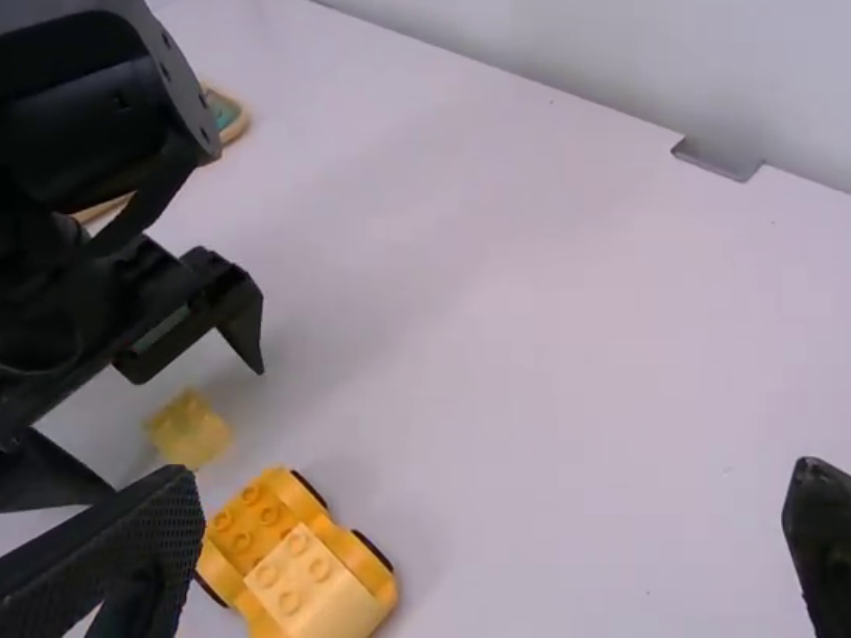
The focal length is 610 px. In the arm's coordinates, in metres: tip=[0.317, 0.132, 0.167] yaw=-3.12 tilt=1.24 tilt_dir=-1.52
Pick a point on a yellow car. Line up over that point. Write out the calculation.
Yellow car: at (303, 576)
Spot straight below the gripper: below the image
Gap right in the image ≈ -0.095 m
Gap up in the image ≈ 0.047 m
Image right, in the arm's axes = (cos(yaw), sin(yaw)) = (cos(-3.12), sin(-3.12)) = (-1.000, -0.022)
Image up, in the arm's axes = (-sin(yaw), cos(yaw)) = (0.022, -1.000)
Move = gap right · image right + gap up · image up = -0.095 · (-1.000, -0.022) + 0.047 · (0.022, -1.000) = (0.096, -0.045) m
Goal = tip + move = (0.317, 0.132) + (0.096, -0.045) = (0.413, 0.087) m
Length of the move = √(0.096² + (-0.045)²) = 0.106 m
Lined up to begin with (within 0.02 m)? 0.106 ≥ 0.02, so no
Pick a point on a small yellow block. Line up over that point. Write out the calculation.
Small yellow block: at (185, 429)
Spot straight below the gripper: below the image
Gap right in the image ≈ -0.183 m
Gap up in the image ≈ 0.130 m
Image right, in the arm's axes = (cos(yaw), sin(yaw)) = (cos(-3.12), sin(-3.12)) = (-1.000, -0.022)
Image up, in the arm's axes = (-sin(yaw), cos(yaw)) = (0.022, -1.000)
Move = gap right · image right + gap up · image up = -0.183 · (-1.000, -0.022) + 0.130 · (0.022, -1.000) = (0.186, -0.126) m
Goal = tip + move = (0.317, 0.132) + (0.186, -0.126) = (0.503, 0.006) m
Length of the move = √(0.186² + (-0.126)²) = 0.225 m
Lined up to begin with (within 0.02 m)? 0.225 ≥ 0.02, so no
